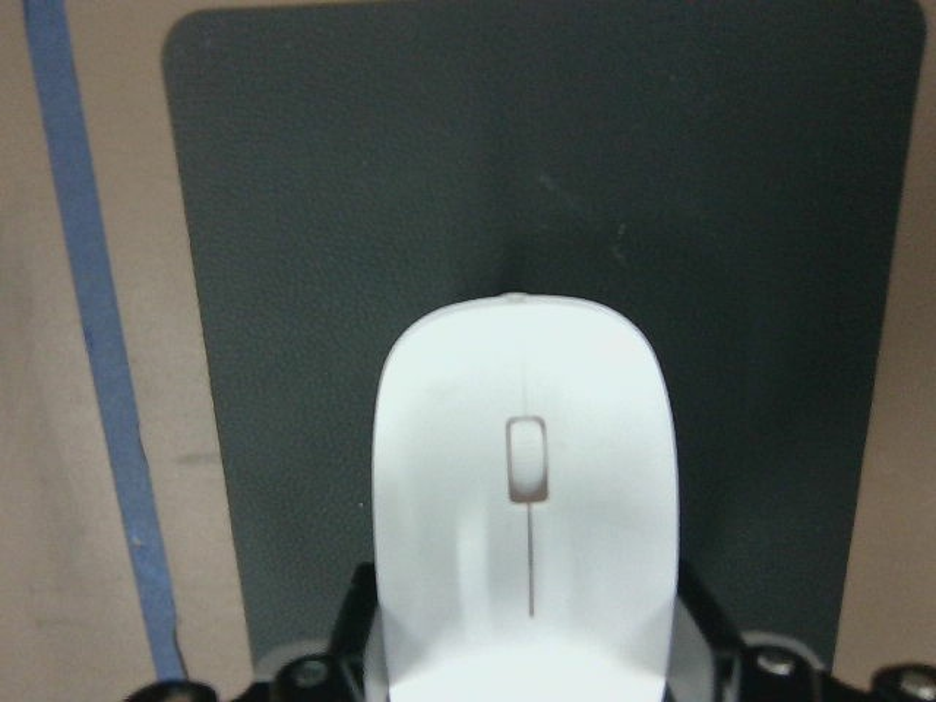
What vertical correction in the tool frame aligns the tool tip with the mouse? Round it.
Up: 0.04 metres
